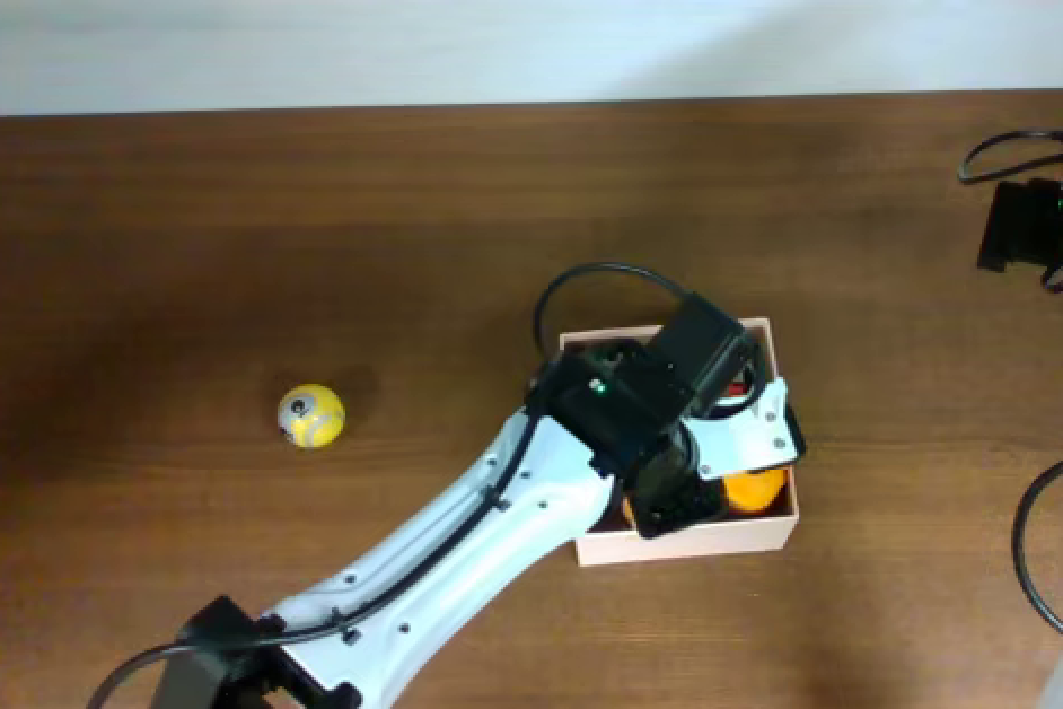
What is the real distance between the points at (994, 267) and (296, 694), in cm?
59.0
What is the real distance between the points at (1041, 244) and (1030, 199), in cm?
3.6
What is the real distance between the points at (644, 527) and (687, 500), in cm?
3.6
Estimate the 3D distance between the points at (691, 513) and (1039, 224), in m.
0.337
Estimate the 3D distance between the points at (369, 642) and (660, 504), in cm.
30.9
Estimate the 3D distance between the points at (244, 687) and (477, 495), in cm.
14.2
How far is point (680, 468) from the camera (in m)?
0.671
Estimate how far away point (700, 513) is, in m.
0.710
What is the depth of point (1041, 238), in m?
0.759
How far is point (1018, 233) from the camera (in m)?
0.763
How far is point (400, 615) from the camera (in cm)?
45.4
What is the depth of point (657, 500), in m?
0.720
